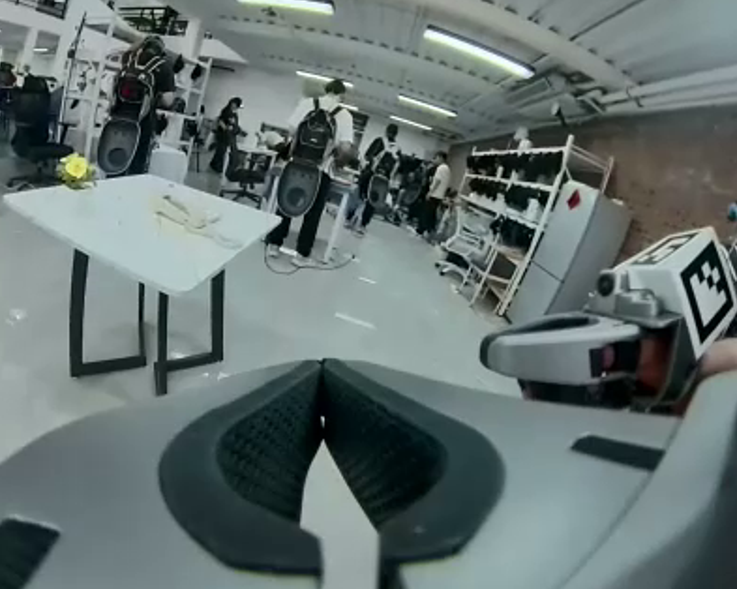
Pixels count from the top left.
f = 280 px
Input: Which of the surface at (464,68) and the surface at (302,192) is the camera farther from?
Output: surface at (464,68)
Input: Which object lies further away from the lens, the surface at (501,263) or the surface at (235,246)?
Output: surface at (501,263)
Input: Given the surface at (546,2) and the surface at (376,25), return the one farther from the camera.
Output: surface at (376,25)
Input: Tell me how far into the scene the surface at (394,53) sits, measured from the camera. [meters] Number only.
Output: 3.33
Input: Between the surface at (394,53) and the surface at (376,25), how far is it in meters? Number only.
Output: 0.74
